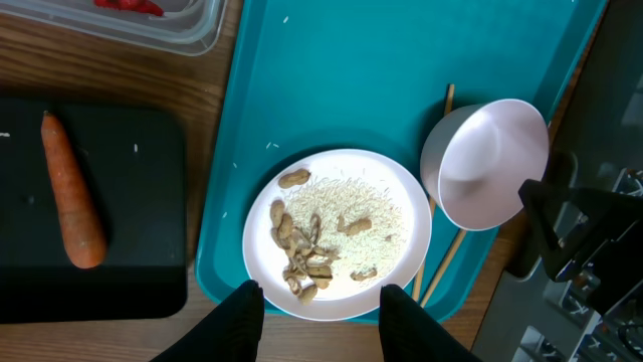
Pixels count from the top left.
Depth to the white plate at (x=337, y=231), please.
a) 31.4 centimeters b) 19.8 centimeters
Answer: a)
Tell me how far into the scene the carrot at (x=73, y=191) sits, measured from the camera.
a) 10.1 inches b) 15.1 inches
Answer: a)
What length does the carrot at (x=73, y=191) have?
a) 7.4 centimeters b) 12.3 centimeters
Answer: b)
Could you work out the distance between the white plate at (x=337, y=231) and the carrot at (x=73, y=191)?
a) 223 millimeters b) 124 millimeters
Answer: a)
